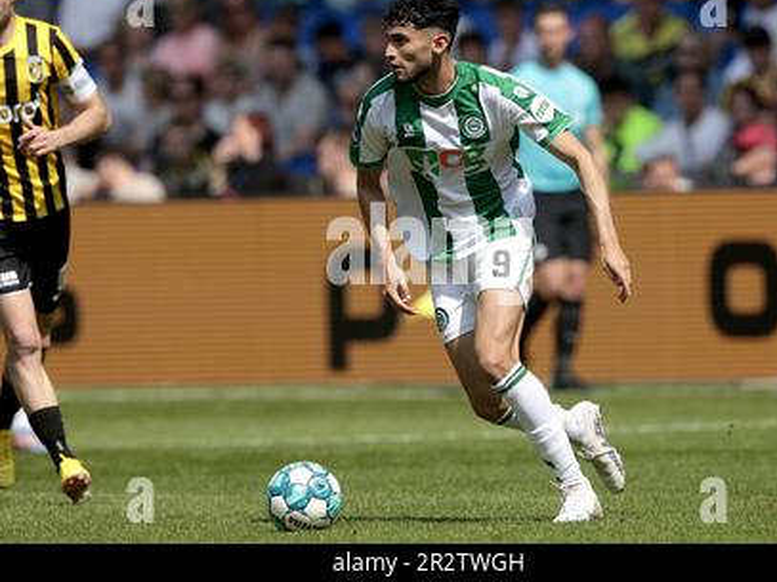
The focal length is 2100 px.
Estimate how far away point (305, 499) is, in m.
8.586
